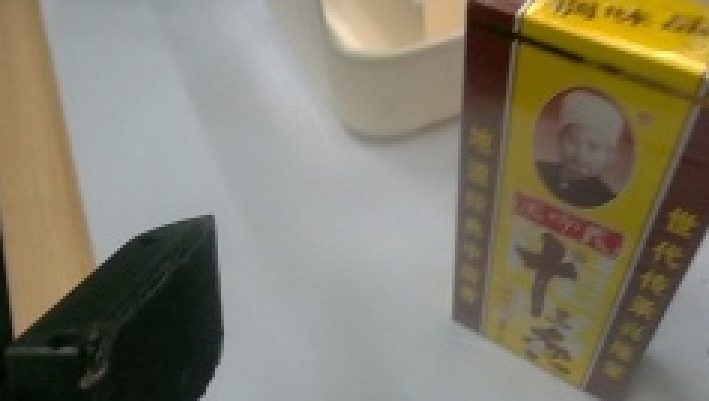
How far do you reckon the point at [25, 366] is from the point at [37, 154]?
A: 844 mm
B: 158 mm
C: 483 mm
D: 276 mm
D
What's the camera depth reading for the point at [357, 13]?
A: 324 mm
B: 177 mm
A
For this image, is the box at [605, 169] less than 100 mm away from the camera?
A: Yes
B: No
B
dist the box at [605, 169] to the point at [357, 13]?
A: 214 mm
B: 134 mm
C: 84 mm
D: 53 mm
A
